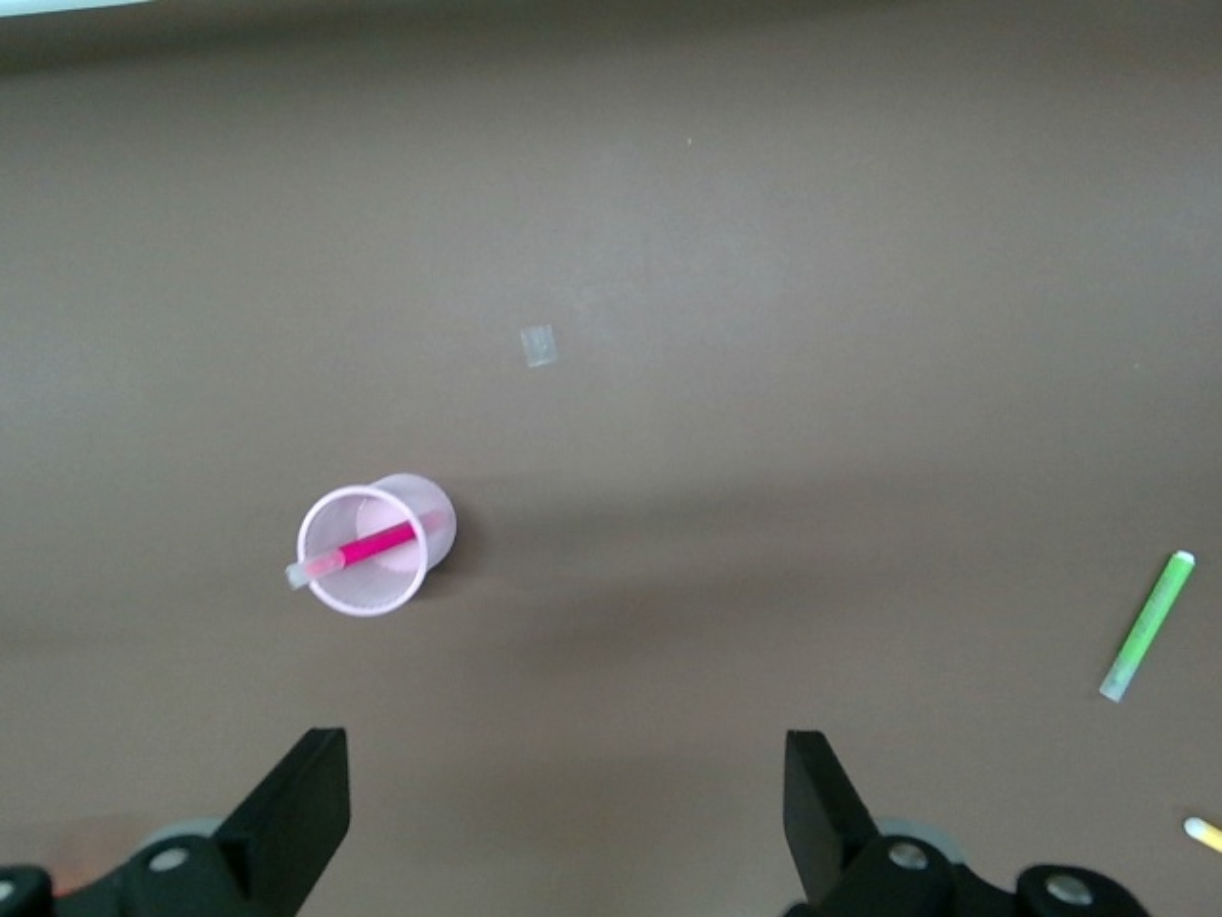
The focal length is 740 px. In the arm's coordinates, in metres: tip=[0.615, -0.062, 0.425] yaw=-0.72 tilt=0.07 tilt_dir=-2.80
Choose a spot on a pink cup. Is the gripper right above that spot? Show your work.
Pink cup: at (434, 522)
Going straight down, the gripper lands at: (623, 463)
Gap right in the image ≈ -0.139 m
Gap up in the image ≈ -0.034 m
Image right, in the arm's axes = (cos(yaw), sin(yaw)) = (cos(-0.72), sin(-0.72)) = (0.752, -0.659)
Image up, in the arm's axes = (-sin(yaw), cos(yaw)) = (0.659, 0.752)
Move = gap right · image right + gap up · image up = -0.139 · (0.752, -0.659) + (-0.034) · (0.659, 0.752) = (-0.127, 0.066) m
Goal = tip + move = (0.615, -0.062) + (-0.127, 0.066) = (0.488, 0.004) m
Length of the move = √((-0.127)² + 0.066²) = 0.143 m
Lined up (within 0.02 m)? 0.143 ≥ 0.02, so no
